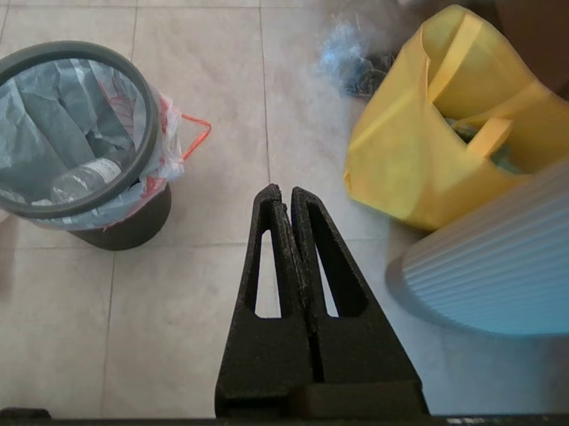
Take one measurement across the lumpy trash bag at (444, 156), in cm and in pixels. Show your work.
True size ≈ 30.1 cm
Endpoints: (391, 215), (526, 66)
Size in the image = √((526 - 391)² + (215 - 66)²) = 201 px
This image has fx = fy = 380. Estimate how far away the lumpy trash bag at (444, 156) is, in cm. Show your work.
Distance from the camera = focal length × true size / size in the image = 380 × 30.1 / 201 = 56.9 cm
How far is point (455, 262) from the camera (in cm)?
49.7
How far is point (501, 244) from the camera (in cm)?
41.1
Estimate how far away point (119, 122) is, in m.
0.640
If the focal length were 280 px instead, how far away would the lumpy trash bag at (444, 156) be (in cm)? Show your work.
Distance from the camera = focal length × true size / size in the image = 280 × 30.1 / 201 = 41.9 cm
